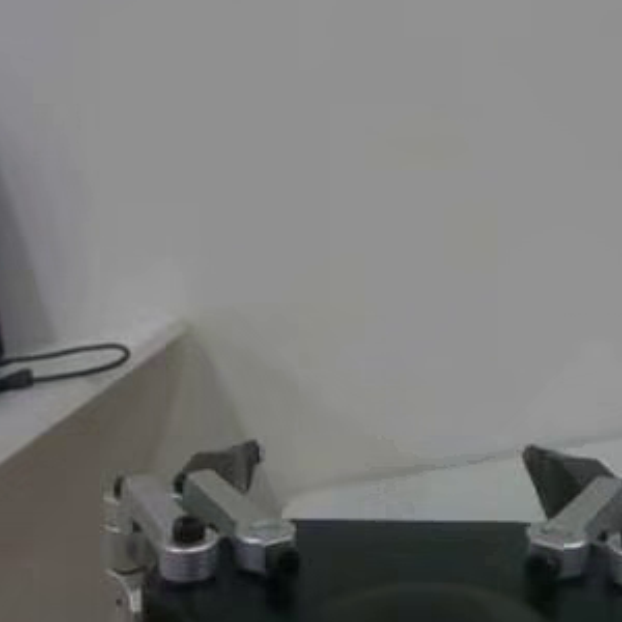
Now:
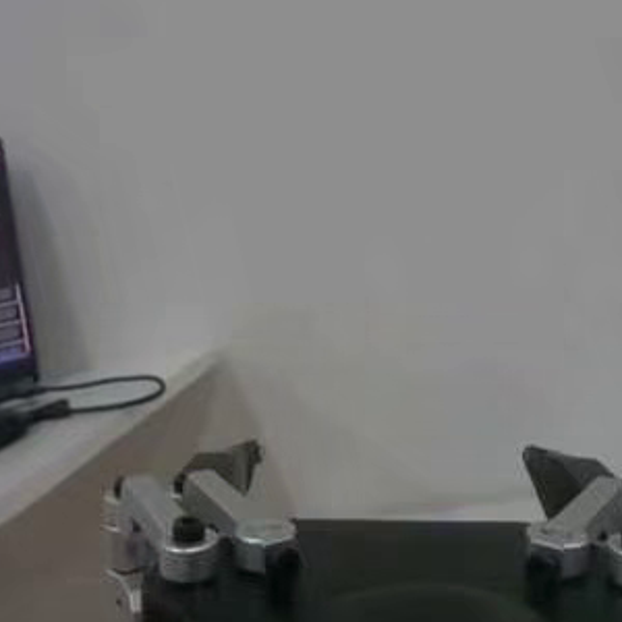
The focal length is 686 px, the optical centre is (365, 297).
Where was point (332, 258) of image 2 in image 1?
[300, 223]
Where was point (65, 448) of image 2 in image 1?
[27, 416]
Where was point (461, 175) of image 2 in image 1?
[428, 137]
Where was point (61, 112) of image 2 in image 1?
[17, 78]
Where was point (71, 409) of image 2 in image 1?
[34, 378]
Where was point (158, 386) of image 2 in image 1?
[123, 354]
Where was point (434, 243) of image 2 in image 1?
[402, 207]
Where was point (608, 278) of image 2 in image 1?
[576, 239]
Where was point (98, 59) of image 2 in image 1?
[54, 21]
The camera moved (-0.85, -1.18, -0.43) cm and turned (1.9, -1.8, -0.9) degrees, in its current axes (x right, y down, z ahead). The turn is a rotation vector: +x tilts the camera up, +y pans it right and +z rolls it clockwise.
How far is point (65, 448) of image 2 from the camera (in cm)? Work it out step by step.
In image 1: (27, 416)
Lens distortion: small
With the camera's turn undone = (27, 416) rotated by (-1.9, 1.8, 0.9) degrees = (49, 432)
Shift in x = 49 - 65 = -16 px
Pixels from centre = 49 - 365 = -316 px
Depth = (focal length * move right - pixels from centre * move ahead) / shift = (686 * (-0.85) - (-316) * (-0.43)) / (-16) = (-583.1 - 135.88) / (-16) = -718.98 / (-16) = 44.9 cm
